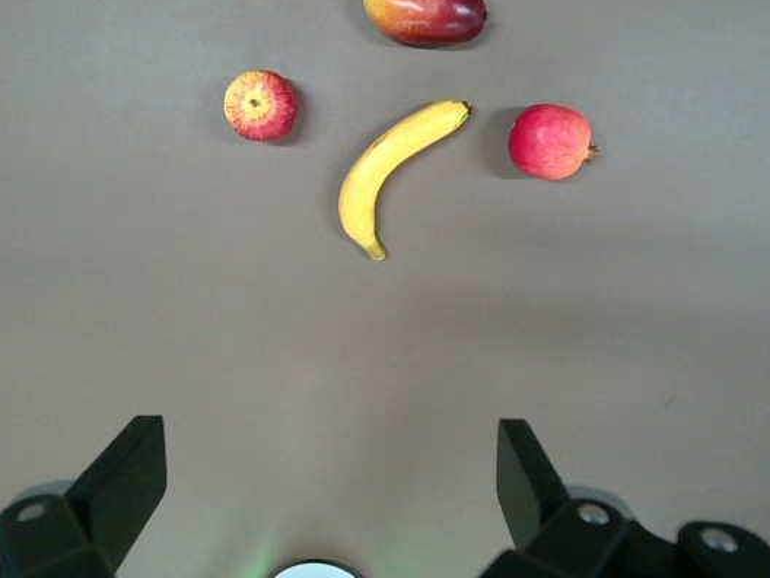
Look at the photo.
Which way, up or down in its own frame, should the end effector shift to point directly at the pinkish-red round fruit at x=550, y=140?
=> up
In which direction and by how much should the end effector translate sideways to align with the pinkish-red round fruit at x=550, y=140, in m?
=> right 0.186 m
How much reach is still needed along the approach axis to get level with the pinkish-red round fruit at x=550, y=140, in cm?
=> 38.8 cm
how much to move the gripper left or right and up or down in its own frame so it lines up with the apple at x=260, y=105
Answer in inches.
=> left 3.7 in, then up 6.0 in
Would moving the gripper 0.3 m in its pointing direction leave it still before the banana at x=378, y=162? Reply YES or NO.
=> YES
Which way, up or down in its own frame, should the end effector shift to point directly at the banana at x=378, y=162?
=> up
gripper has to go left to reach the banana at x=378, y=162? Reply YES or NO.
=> NO
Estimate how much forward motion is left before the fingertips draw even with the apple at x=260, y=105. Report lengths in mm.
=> 406 mm
